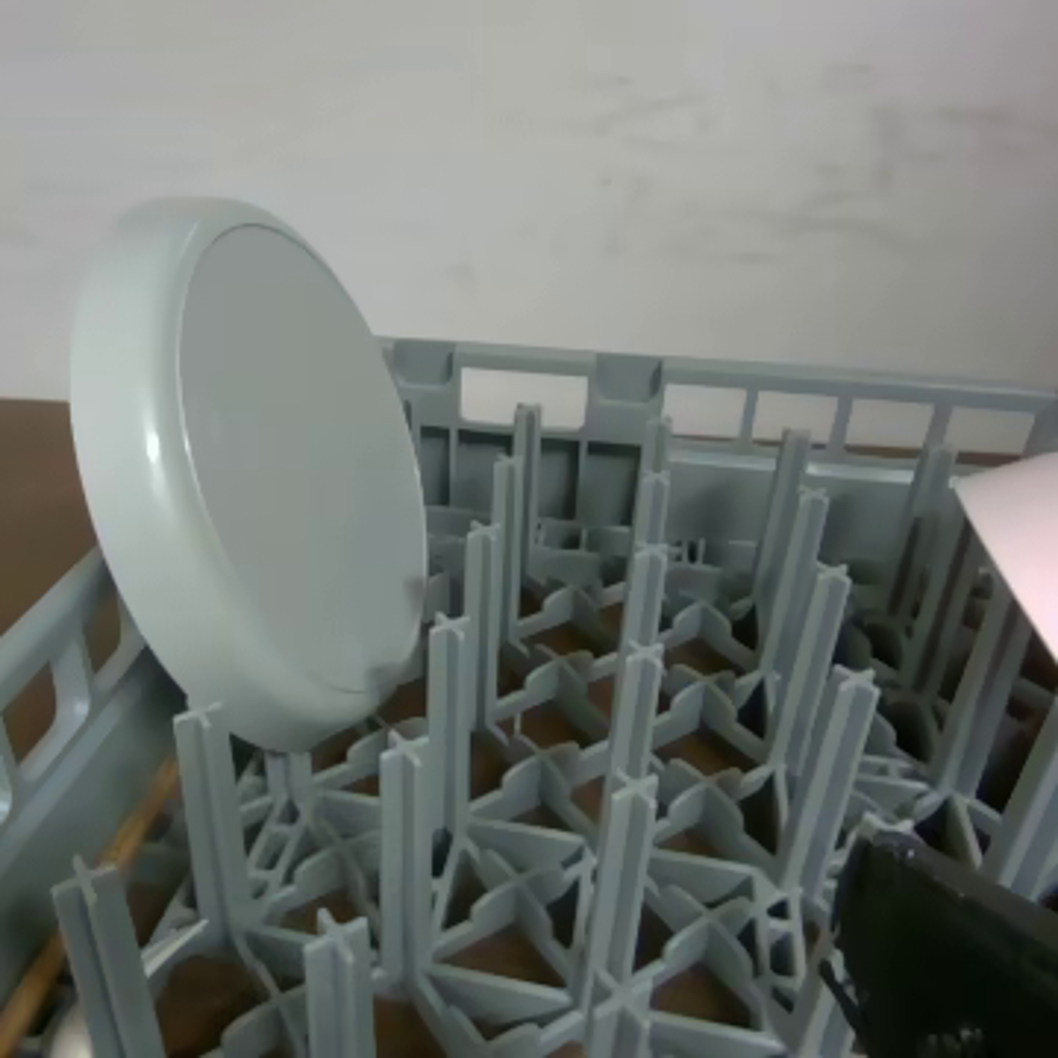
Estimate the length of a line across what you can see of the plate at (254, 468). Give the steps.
True size ≈ 16.2 cm
Edge pixels: (175, 200), (322, 738)
Size in pixels = sqrt((322 - 175)^2 + (738 - 200)^2) = 558 px
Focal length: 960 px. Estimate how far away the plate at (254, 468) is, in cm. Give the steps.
Depth = focal length * true size / size in pixels = 960 * 16.2 / 558 = 27.9 cm
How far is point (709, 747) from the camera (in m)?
0.35
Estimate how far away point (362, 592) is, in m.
0.32
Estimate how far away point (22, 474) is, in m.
0.58
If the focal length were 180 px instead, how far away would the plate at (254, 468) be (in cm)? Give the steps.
Depth = focal length * true size / size in pixels = 180 * 16.2 / 558 = 5.2 cm
